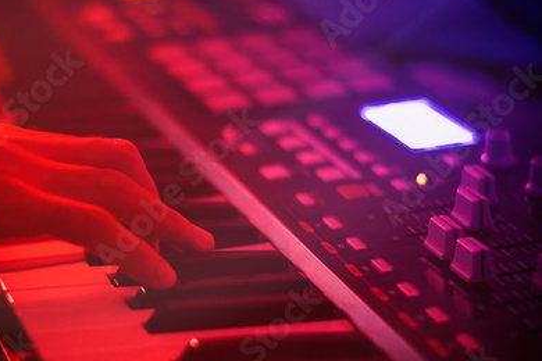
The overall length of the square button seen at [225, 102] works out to two centimetres.
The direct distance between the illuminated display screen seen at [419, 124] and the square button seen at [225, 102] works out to eleven centimetres.
